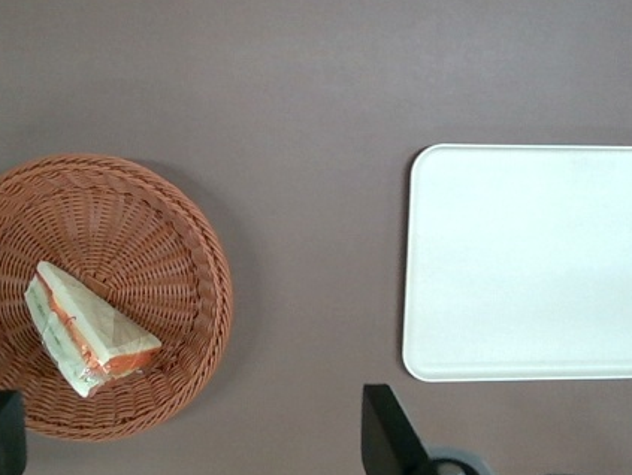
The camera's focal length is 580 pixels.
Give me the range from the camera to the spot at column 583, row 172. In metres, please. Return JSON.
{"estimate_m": 0.658}
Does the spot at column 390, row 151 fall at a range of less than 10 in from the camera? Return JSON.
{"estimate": false}
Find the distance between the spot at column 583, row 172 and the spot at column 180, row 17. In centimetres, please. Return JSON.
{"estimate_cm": 46.7}
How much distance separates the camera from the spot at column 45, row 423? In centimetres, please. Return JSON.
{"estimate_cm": 58.0}
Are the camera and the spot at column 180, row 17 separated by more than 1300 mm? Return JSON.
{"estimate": false}
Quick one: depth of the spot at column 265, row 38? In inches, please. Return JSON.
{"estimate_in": 23.2}
